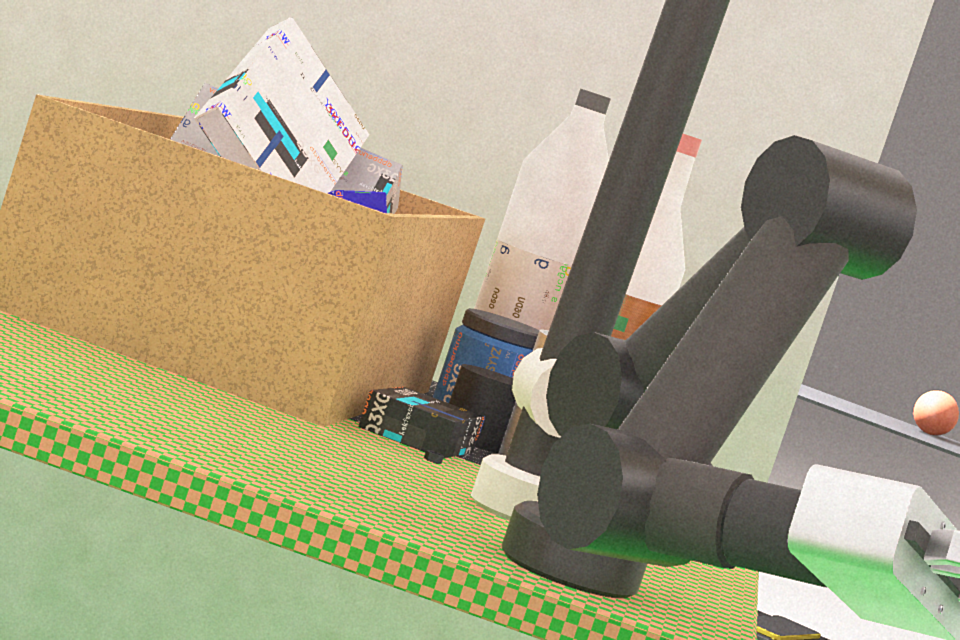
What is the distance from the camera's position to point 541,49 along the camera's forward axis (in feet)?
8.402

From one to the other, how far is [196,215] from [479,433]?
297mm

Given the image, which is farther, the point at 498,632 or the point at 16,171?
the point at 498,632

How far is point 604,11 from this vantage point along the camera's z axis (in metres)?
2.551

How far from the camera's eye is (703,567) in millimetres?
1781

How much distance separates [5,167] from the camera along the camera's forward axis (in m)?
2.640

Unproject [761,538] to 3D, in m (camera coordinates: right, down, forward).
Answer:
(0.155, 0.120, 1.323)

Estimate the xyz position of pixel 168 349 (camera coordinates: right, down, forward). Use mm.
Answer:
(-241, 23, 1865)

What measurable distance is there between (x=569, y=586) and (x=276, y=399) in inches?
15.47

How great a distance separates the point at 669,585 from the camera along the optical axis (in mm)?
1663

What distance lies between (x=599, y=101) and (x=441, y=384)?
0.306 metres

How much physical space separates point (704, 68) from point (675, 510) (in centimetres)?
45.9

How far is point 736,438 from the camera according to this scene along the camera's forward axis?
8.398 ft

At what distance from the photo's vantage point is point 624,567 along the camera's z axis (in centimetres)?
154.6

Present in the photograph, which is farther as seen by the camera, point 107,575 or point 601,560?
point 107,575

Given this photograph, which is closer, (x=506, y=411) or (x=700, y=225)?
(x=506, y=411)

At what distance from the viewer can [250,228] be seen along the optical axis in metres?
1.849
